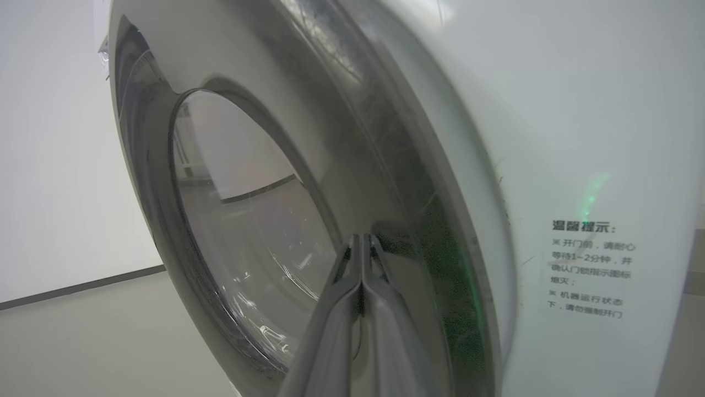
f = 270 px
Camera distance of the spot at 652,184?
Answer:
0.09 m
